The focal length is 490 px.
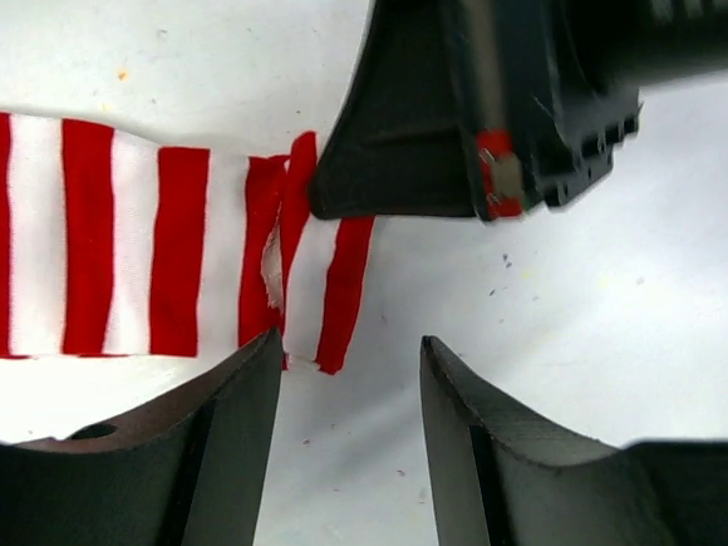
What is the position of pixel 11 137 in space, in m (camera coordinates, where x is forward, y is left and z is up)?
(0.168, 0.120, 0.046)

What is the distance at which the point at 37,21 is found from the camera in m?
0.17

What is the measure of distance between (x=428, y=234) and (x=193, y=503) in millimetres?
154

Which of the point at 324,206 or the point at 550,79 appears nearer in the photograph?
the point at 550,79

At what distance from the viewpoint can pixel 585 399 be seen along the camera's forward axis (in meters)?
0.23

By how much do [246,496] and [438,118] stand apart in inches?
4.21

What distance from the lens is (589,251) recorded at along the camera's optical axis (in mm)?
231

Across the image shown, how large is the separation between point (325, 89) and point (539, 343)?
145 millimetres

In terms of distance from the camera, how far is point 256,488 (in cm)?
12.0

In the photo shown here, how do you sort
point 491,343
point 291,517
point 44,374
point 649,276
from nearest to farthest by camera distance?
point 44,374 < point 291,517 < point 491,343 < point 649,276

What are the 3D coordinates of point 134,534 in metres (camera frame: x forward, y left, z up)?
(0.061, 0.029, -0.033)

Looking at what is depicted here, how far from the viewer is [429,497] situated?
208 mm

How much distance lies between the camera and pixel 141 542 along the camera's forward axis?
6.4cm

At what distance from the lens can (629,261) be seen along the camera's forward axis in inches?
9.34

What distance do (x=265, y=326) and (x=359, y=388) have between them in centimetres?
4.7

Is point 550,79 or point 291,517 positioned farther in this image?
point 291,517

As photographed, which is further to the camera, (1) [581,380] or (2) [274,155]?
(1) [581,380]

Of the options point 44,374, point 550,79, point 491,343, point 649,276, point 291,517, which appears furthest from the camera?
point 649,276

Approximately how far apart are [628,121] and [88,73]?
0.599ft

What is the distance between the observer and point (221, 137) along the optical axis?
0.19 metres

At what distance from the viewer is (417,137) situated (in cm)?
14.2

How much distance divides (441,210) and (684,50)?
0.208ft

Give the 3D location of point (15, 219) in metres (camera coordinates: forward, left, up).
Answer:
(0.168, 0.119, 0.018)
